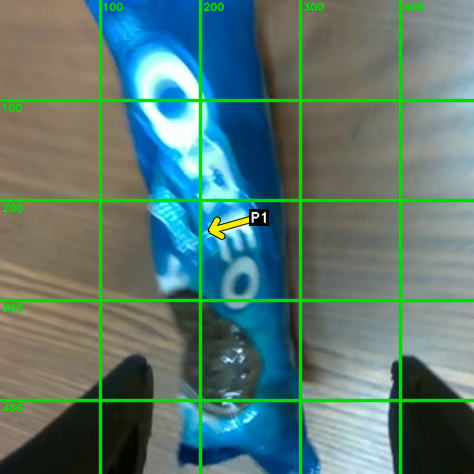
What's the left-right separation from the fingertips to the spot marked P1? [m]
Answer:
0.017 m left.
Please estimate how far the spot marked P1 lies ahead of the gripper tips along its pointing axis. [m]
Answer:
~0.063 m.
